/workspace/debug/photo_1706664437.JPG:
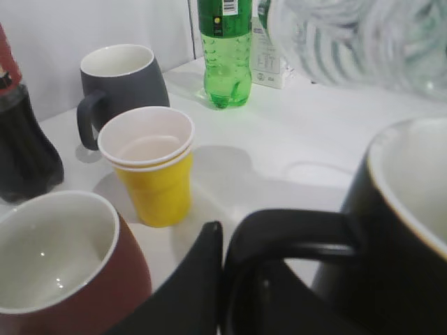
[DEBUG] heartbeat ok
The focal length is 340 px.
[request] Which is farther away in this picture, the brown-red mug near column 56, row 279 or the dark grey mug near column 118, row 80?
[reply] The dark grey mug
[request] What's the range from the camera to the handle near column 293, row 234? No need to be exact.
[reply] 8 cm
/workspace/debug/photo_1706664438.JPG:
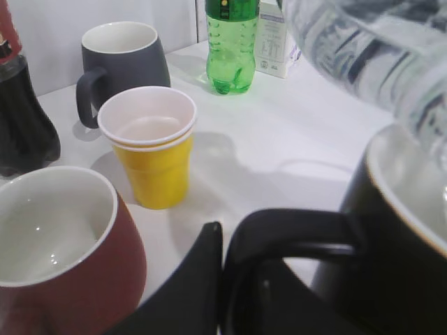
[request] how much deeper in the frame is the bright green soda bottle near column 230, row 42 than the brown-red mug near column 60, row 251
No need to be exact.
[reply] 16 cm
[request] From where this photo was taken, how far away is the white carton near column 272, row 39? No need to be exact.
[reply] 44 cm
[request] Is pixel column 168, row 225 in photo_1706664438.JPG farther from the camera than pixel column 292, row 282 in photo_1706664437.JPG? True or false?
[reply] True
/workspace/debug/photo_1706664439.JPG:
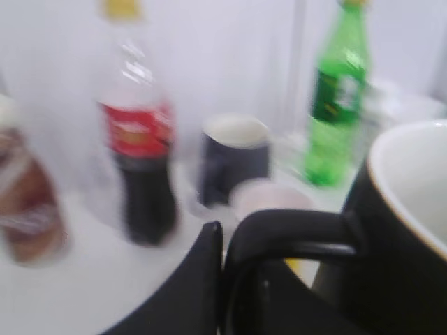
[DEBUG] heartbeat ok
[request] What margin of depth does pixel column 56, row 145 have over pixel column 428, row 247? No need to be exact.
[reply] 35 cm
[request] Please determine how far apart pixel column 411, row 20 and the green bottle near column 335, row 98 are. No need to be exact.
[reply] 35 cm
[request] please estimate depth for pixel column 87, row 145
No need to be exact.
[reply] 42 cm
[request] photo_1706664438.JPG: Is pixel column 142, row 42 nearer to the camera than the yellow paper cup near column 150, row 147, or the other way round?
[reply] The yellow paper cup near column 150, row 147
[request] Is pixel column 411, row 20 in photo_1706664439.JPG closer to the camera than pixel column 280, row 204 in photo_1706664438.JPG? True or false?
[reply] False
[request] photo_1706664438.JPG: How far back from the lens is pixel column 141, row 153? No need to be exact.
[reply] 24 cm
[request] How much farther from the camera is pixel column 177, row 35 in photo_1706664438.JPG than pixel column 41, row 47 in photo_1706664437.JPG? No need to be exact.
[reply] 12 cm
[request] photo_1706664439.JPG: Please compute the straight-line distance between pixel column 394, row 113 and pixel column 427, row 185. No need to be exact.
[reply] 42 cm
